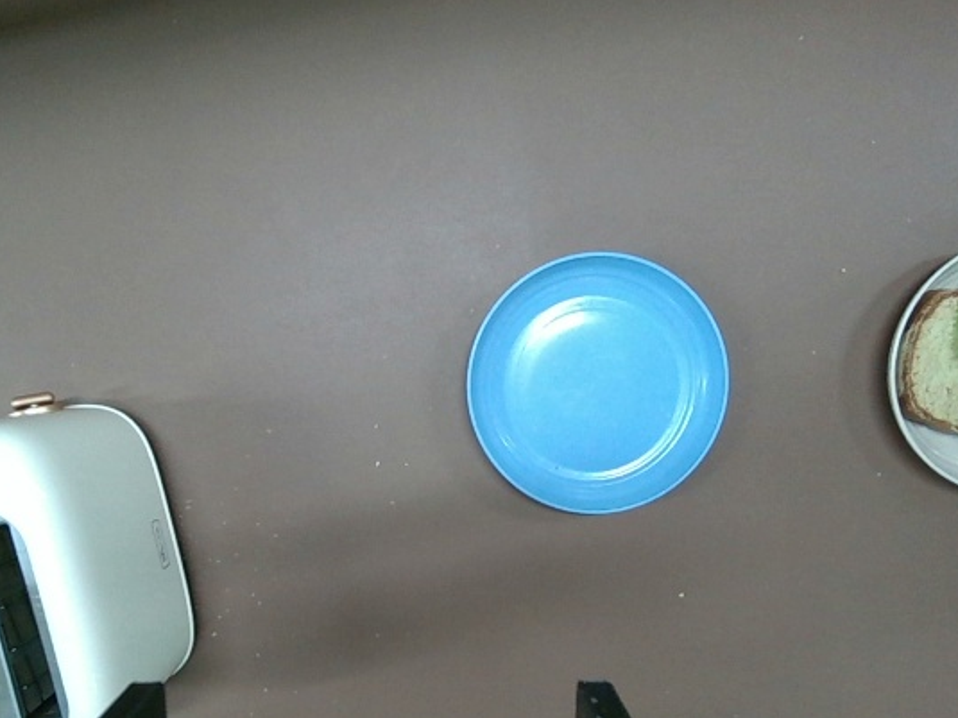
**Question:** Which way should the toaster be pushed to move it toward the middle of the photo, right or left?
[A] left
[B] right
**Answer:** B

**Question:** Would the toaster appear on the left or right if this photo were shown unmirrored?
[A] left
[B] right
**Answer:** A

